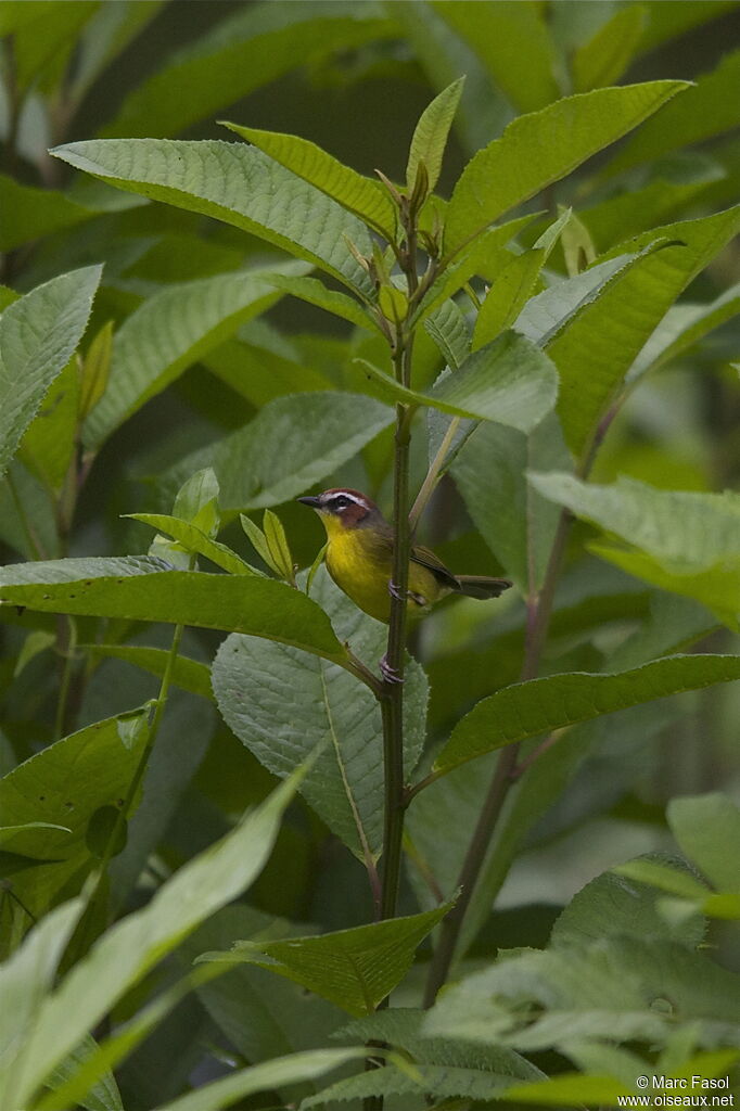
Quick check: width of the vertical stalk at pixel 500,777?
1.1 centimetres
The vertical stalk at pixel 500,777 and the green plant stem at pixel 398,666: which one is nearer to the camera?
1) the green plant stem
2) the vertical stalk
1
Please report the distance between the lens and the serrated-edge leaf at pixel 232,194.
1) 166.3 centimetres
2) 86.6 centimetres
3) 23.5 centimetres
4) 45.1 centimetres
2
